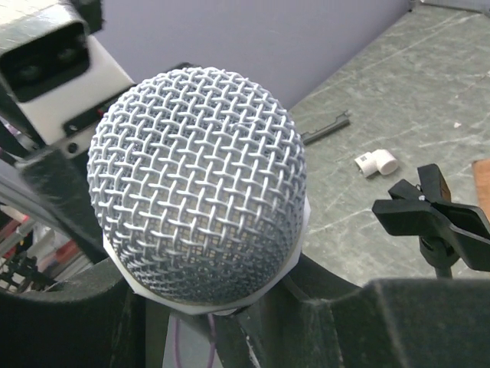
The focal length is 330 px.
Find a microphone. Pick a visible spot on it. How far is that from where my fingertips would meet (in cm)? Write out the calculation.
Where the fingertips would meet: pixel (215, 224), depth ≈ 14.9 cm
Microphone: pixel (197, 165), depth ≈ 6.7 cm
Forward = object depth − fingertip depth = 6.7 − 14.9 = -8.2 cm
Right of the fingertips ≈ -0.1 cm
Down from the fingertips ≈ -2.2 cm
Distance = √(forward² + right² + down²) = √((-8.2)² + (-0.1)² + (-2.2)²) = 8.5 cm
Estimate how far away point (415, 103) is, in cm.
63.6
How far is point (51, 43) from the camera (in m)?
0.140
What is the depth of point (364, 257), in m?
0.520
